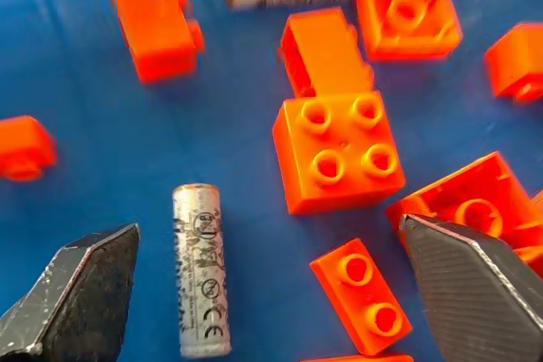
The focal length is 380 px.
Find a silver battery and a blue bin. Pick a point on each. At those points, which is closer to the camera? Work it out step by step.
Silver battery: pixel (200, 269), depth ≈ 10.4 cm
Blue bin: pixel (49, 63), depth ≈ 12.6 cm
Compare the depths: 10.4 < 12.6
Closer to the camera: silver battery
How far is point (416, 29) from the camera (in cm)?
13.1
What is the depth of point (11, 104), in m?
0.120
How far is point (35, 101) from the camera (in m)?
0.121
